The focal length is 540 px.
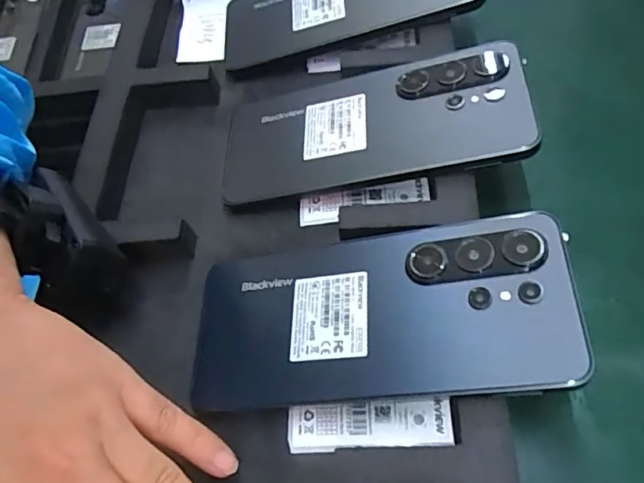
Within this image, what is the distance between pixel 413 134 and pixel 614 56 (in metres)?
0.152

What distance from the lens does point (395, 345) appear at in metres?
0.226

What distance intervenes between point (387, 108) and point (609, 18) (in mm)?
178

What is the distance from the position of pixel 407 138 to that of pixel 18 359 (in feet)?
0.657

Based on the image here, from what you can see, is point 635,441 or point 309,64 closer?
point 635,441

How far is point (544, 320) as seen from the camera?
21.2 centimetres

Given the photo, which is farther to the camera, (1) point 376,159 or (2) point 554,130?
(2) point 554,130

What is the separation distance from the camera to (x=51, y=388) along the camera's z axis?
0.190 metres

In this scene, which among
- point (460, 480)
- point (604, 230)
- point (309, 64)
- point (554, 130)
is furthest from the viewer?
point (309, 64)

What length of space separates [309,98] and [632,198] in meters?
0.186

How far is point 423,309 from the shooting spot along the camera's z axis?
0.230 m

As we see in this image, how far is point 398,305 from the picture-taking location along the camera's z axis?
23.4 cm

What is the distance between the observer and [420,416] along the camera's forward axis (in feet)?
0.767

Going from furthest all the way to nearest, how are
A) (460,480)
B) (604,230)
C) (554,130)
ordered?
(554,130)
(604,230)
(460,480)

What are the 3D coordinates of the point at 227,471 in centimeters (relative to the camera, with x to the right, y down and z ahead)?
(-3.9, 9.5, 22.3)

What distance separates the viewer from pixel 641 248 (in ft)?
0.884

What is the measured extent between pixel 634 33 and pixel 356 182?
0.698ft

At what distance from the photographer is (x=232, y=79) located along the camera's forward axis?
35.3 cm

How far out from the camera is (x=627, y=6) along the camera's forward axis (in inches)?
13.82

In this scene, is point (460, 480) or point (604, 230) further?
point (604, 230)

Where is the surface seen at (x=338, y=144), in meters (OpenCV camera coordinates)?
(0.009, -0.052, 0.291)

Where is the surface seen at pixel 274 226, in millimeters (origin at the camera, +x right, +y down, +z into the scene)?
(-26, -8, 296)

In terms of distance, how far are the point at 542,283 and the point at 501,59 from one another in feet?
0.421
